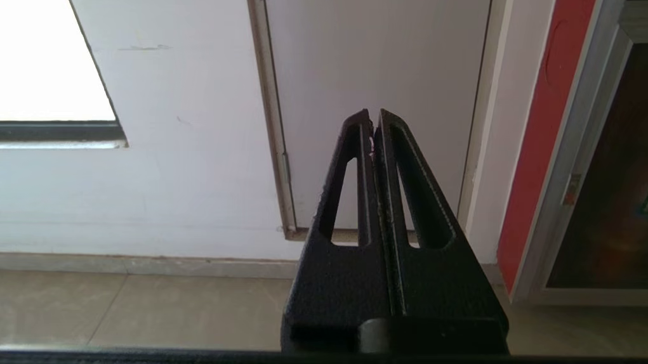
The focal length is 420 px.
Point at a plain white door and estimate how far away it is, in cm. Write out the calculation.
Position in the image: (374, 35)
Endpoints: (275, 67), (480, 67)
Size in pixels = 480 - 275 = 205 px
Actual size ~ 50.5 cm
Distance from the camera = focal length * actual size / size in pixels = 420 * 50.5 / 205 = 103.5 cm
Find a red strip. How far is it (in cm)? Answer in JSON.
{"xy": [555, 85], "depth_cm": 86.8}
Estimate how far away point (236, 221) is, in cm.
132.9
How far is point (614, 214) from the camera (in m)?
0.946
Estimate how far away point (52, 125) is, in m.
1.265
